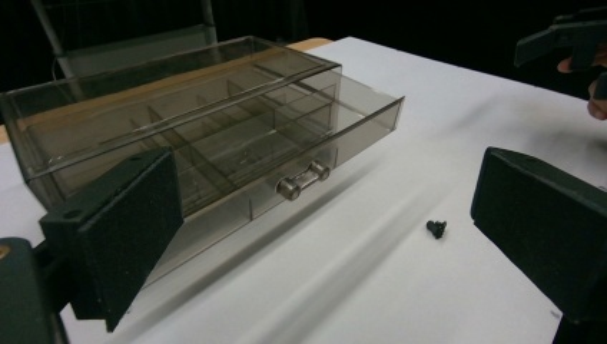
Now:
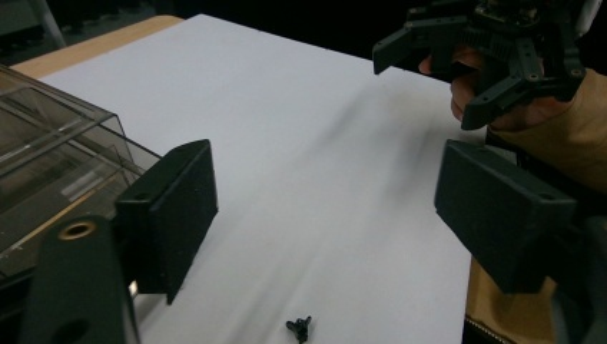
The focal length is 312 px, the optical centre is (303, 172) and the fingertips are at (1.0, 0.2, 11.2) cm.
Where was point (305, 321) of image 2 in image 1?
[442, 224]
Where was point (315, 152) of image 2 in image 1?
[447, 134]
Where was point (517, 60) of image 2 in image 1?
out of view
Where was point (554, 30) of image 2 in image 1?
out of view
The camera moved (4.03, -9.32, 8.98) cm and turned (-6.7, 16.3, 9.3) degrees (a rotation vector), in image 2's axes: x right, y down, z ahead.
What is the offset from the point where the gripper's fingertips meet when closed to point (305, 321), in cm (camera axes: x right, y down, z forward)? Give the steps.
In image 1: (442, 224)
Lens distortion: small
Without the rotation = (442, 224) rotated by (6.7, -16.3, -9.3) degrees = (348, 170)
Disparity in y = 170 - 321 = -151 px
Pixels from centre = 170 - 172 = -2 px
Depth = (focal length * move down - pixels from centre * move ahead) / disparity = (312 * (-9.32) - (-2) * 8.98) / (-151) = (-2907.84 - (-17.96)) / (-151) = -2889.88 / (-151) = 19.1 cm
Right of the camera = (x - centre x) * depth / focal length = (305 - 303) * 19.1 / 312 = 0.1 cm
Down from the camera = (y - centre y) * depth / focal length = (321 - 172) * 19.1 / 312 = 9.1 cm
From the fingertips = (right, down, depth) - fingertips = (0.1, 9.1, 19.1) - (1.0, 0.2, 11.2) = (-0.9, 8.9, 7.9) cm
Between the fingers? no
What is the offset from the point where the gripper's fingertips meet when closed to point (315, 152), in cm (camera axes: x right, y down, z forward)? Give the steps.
In image 1: (447, 134)
Lens distortion: small
Without the rotation = (447, 134) rotated by (6.7, -16.3, -9.3) degrees = (342, 86)
Disparity in y = 86 - 152 = -66 px
Pixels from centre = 86 - 172 = -86 px
Depth = (focal length * move down - pixels from centre * move ahead) / disparity = (312 * (-9.32) - (-86) * 8.98) / (-66) = (-2907.84 - (-772.28)) / (-66) = -2135.56 / (-66) = 32.4 cm
Right of the camera = (x - centre x) * depth / focal length = (315 - 303) * 32.4 / 312 = 1.2 cm
Down from the camera = (y - centre y) * depth / focal length = (152 - 172) * 32.4 / 312 = -2.1 cm
From the fingertips = (right, down, depth) - fingertips = (1.2, -2.1, 32.4) - (1.0, 0.2, 11.2) = (0.2, -2.3, 21.2) cm
Between the fingers? no
